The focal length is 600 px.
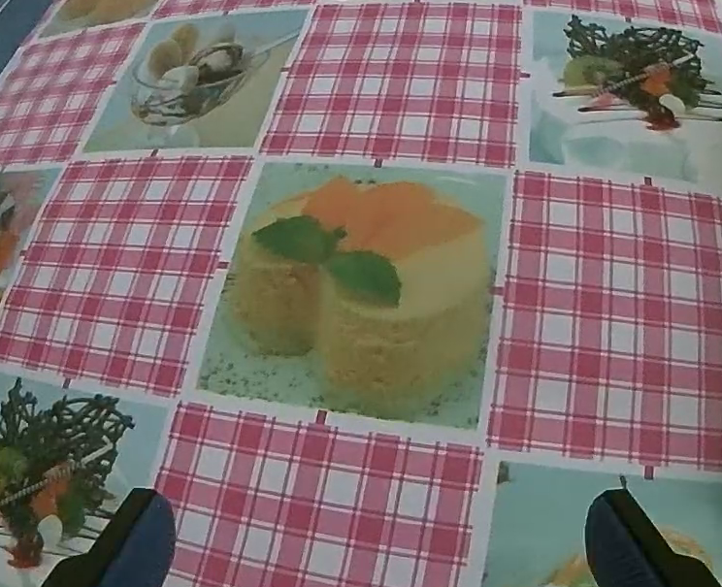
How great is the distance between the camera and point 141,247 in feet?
0.877

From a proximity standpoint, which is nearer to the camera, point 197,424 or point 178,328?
point 197,424

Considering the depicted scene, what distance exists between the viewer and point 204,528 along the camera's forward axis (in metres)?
0.201

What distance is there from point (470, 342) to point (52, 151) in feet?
0.874

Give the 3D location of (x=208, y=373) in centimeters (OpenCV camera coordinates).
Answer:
(-6.1, 3.1, 23.2)

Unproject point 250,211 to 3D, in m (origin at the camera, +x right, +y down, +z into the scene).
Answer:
(-0.049, -0.037, 0.264)

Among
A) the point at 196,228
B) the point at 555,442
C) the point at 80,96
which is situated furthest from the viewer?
the point at 80,96

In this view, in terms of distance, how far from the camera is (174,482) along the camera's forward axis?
0.696ft

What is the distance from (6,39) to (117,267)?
1.014 feet

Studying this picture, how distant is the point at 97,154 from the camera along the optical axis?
0.306 meters

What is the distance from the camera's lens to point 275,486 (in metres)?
0.206

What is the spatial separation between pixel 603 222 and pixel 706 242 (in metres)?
0.047

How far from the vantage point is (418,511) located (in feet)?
0.633

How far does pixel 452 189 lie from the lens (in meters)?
0.251

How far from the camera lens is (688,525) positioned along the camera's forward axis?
0.173 metres

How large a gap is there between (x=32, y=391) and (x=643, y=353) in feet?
0.859

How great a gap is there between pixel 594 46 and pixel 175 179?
0.744ft

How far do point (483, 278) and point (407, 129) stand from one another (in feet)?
0.286

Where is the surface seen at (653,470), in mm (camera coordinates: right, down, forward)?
(103, 61, 185)

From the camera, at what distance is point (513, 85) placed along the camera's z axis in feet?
0.898

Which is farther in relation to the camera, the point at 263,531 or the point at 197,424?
the point at 197,424

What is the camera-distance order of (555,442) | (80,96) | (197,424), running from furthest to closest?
(80,96) > (197,424) > (555,442)

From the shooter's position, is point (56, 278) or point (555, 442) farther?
point (56, 278)
